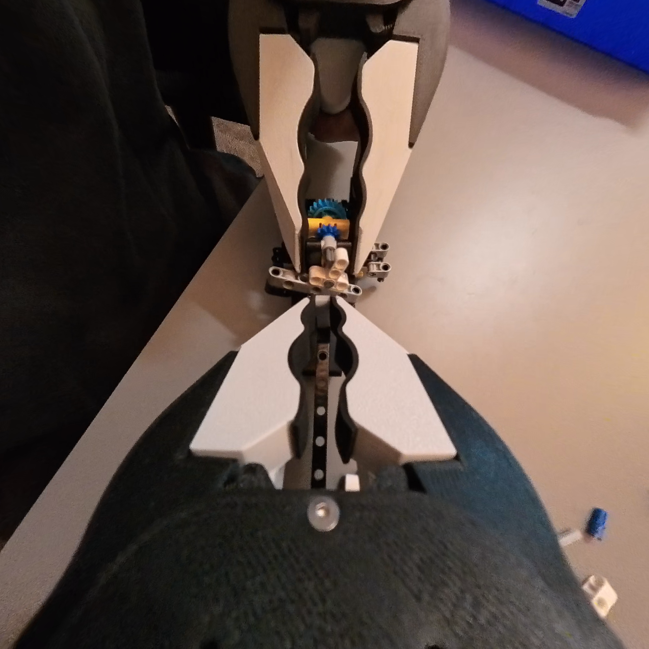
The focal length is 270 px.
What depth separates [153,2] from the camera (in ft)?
0.777

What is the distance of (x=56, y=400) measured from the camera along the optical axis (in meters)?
0.185

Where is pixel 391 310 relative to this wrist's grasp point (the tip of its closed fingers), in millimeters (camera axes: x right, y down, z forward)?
(48, 4, 42)

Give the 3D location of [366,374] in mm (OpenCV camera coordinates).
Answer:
(13, 16, 86)

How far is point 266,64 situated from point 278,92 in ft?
0.038

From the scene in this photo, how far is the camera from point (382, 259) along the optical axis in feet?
0.611

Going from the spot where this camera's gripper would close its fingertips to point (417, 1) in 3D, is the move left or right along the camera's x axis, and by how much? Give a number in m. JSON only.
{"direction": "right", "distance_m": 0.040}

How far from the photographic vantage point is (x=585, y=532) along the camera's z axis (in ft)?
0.502

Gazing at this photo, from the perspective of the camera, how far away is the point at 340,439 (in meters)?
0.132

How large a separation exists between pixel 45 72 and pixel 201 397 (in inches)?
8.06

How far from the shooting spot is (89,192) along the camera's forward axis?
181 millimetres

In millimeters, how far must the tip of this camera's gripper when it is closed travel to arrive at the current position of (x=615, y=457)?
200

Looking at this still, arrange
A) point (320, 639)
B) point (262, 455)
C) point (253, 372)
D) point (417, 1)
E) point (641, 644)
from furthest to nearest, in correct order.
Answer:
point (641, 644) → point (417, 1) → point (253, 372) → point (262, 455) → point (320, 639)

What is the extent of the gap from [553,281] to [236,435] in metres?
0.238

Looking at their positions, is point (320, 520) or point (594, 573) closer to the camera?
point (320, 520)

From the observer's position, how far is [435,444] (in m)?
0.066

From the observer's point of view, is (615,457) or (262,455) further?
(615,457)

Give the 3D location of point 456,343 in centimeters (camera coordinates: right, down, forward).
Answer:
(9.0, 1.3, 18.7)

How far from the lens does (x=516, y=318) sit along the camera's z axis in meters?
0.191

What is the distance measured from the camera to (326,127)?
0.587ft

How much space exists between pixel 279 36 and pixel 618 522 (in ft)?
0.994

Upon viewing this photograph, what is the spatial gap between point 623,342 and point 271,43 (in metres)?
0.272

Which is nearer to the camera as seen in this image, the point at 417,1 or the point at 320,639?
the point at 320,639

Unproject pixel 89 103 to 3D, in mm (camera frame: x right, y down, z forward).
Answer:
(-145, -136, 167)

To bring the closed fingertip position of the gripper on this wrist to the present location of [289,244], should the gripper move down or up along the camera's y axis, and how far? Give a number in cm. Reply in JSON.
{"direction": "up", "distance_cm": 2.8}

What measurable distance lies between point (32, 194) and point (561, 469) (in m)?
0.347

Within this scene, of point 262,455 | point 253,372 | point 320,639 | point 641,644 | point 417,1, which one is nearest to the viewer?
point 320,639
